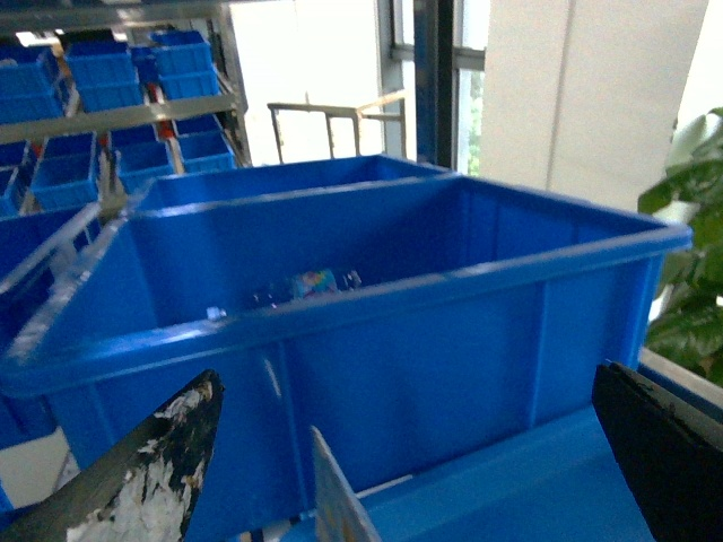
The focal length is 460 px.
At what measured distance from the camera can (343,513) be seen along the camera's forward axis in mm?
200

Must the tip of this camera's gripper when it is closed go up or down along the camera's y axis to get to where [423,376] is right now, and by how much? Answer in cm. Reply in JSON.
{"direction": "down", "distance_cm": 4.4}

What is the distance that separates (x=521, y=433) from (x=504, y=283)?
0.151m

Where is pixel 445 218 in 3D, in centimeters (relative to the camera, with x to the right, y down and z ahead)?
(10.7, -9.7, 68.5)

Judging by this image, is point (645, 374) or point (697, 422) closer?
point (697, 422)

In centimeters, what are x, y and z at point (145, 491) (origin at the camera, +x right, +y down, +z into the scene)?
(-3.6, 3.3, 7.1)

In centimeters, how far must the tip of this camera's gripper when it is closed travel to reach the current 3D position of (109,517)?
6.0

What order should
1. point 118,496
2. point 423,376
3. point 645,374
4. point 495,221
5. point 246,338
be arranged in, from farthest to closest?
point 495,221
point 645,374
point 423,376
point 246,338
point 118,496

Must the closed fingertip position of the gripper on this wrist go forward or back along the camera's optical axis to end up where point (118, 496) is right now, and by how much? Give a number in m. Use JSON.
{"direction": "back", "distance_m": 0.035}

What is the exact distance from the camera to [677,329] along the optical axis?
109.5 cm

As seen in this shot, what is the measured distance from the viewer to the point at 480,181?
629 mm

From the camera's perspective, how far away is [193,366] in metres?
0.256

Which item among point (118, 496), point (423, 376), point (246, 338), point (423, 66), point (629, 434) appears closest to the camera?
point (118, 496)

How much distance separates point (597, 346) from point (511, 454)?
118 mm

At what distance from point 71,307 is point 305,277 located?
327mm

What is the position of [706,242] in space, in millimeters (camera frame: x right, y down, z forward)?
(691, -86, 943)

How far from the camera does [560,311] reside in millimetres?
350

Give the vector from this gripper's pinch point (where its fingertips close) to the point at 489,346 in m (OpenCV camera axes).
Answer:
(0.076, 0.024, 0.237)

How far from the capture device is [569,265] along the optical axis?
12.89 inches

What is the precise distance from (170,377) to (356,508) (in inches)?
5.17

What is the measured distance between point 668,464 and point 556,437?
0.313 meters

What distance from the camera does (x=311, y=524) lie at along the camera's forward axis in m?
0.310

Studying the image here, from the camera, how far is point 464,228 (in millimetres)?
676

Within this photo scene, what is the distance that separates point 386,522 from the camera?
32.0 centimetres

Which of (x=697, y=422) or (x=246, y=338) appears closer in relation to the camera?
(x=697, y=422)

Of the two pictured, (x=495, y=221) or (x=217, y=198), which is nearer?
(x=495, y=221)

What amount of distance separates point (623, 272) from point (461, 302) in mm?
147
